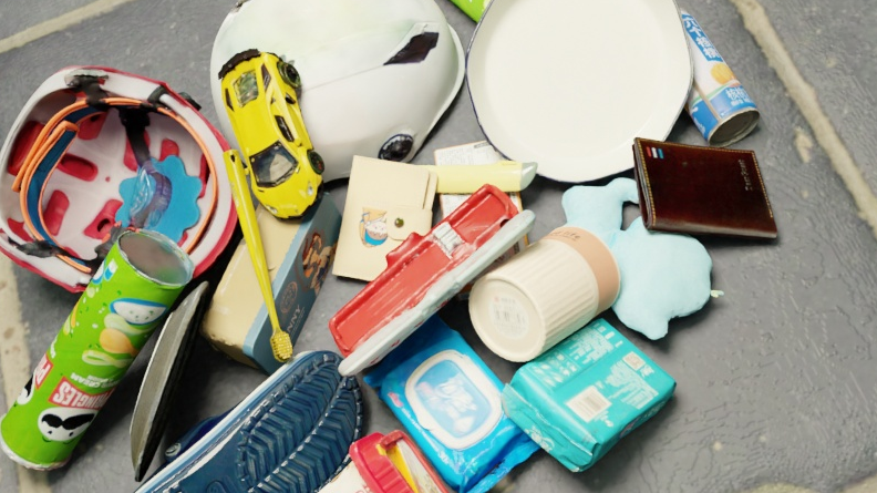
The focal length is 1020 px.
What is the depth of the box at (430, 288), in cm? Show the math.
Edges: (339, 371), (527, 211)
Real span ≈ 21.0 cm
Apparent span = sqrt((527 - 339)^2 + (371 - 211)^2) = 247 px
Depth = focal length * real span / apparent span = 1020 * 21.0 / 247 = 86.7 cm
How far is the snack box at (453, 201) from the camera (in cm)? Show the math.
Edges: (476, 141), (500, 260)
Real span ≈ 11.5 cm
Apparent span = sqrt((500 - 476)^2 + (260 - 141)^2) = 121 px
Depth = focal length * real span / apparent span = 1020 * 11.5 / 121 = 96.9 cm
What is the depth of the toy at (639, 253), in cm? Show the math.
Edges: (578, 185), (662, 337)
Real span ≈ 15.4 cm
Apparent span = sqrt((662 - 578)^2 + (337 - 185)^2) = 174 px
Depth = focal length * real span / apparent span = 1020 * 15.4 / 174 = 90.3 cm
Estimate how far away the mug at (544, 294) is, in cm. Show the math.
Edges: (476, 334), (610, 250)
Real span ≈ 13.3 cm
Apparent span = sqrt((610 - 476)^2 + (334 - 250)^2) = 158 px
Depth = focal length * real span / apparent span = 1020 * 13.3 / 158 = 85.9 cm
